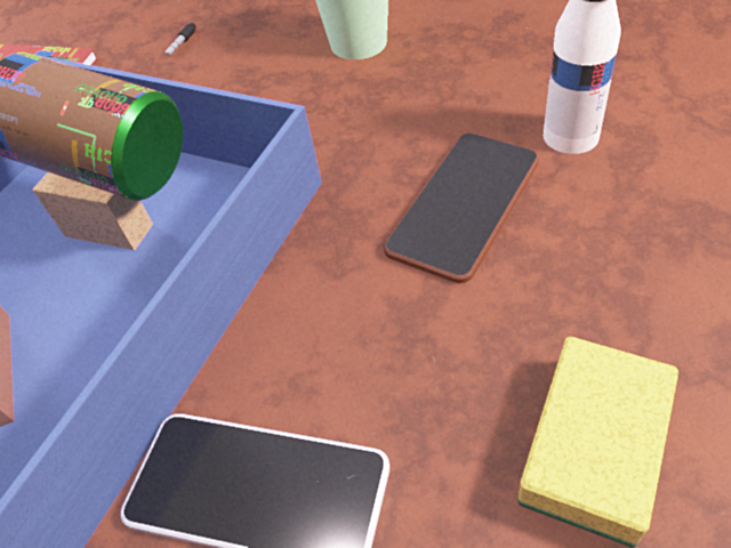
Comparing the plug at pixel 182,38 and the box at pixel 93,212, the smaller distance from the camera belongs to the box.
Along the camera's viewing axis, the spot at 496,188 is 49.7 cm out.
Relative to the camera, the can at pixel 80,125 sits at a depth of 41.6 cm.
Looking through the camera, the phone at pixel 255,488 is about 37.2 cm away.
